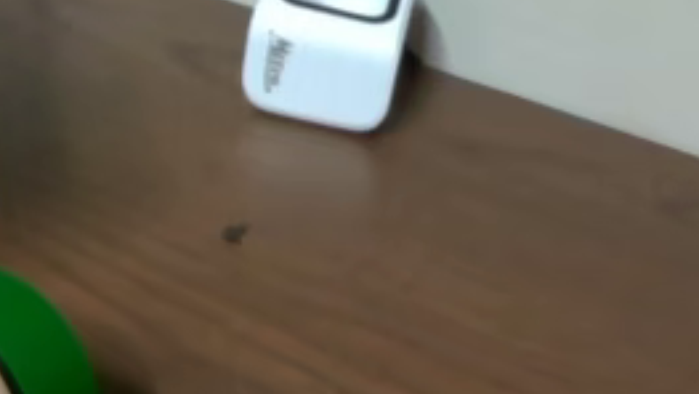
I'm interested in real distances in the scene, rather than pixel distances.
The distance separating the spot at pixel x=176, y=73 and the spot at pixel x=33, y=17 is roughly 10.7cm.
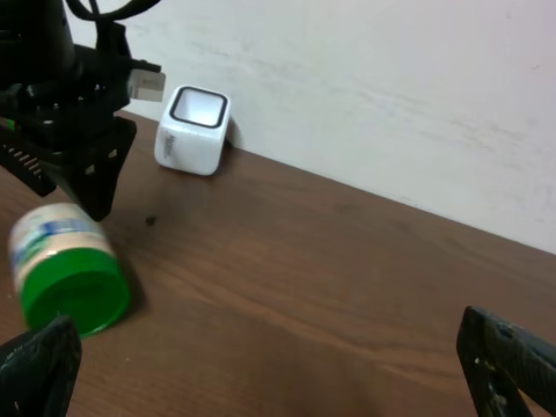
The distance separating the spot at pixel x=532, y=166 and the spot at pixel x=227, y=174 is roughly 43.1cm.
